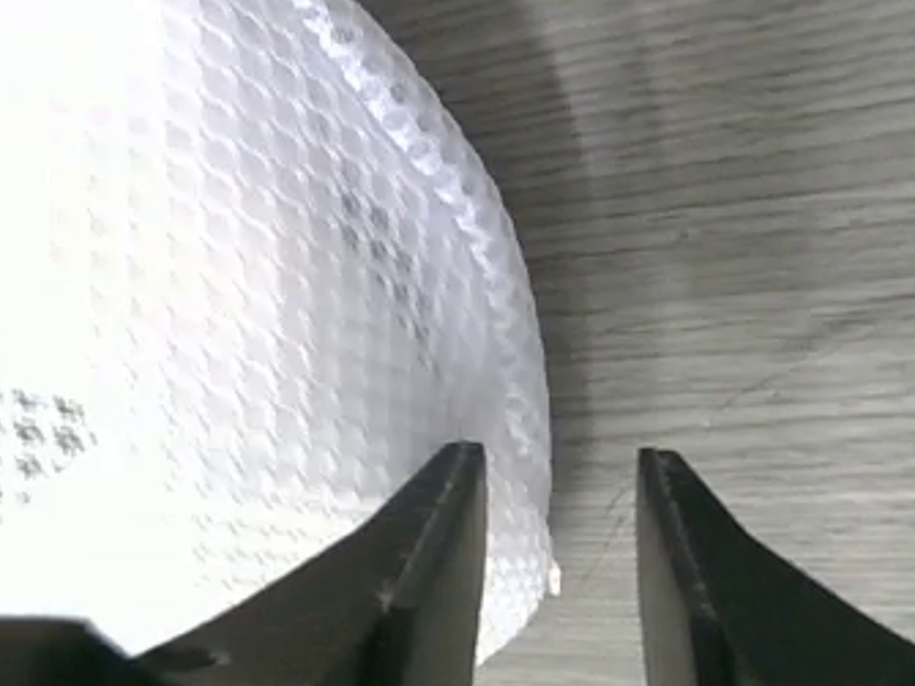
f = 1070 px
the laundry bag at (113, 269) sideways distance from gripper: left 2 in
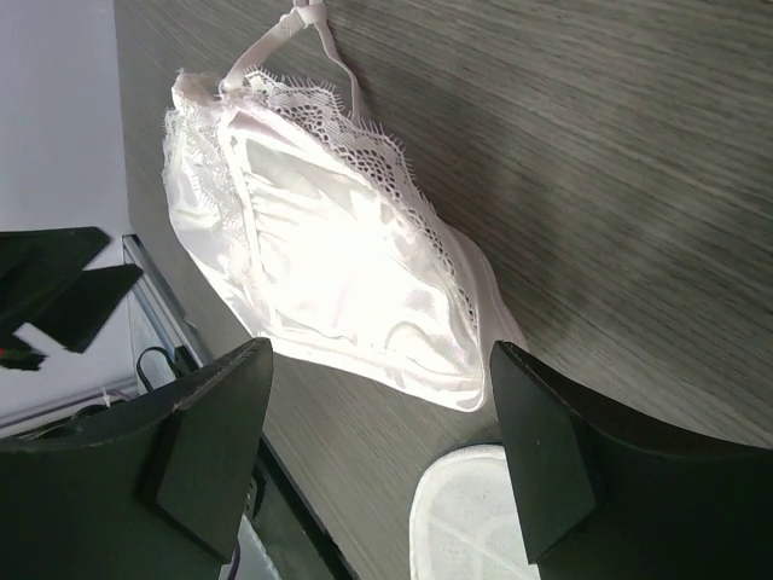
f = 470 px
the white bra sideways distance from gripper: left 1 in
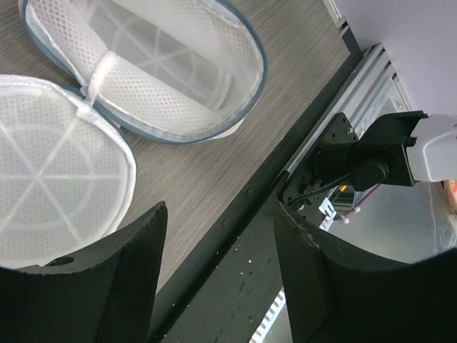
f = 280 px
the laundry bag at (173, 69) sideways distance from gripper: left 2 in
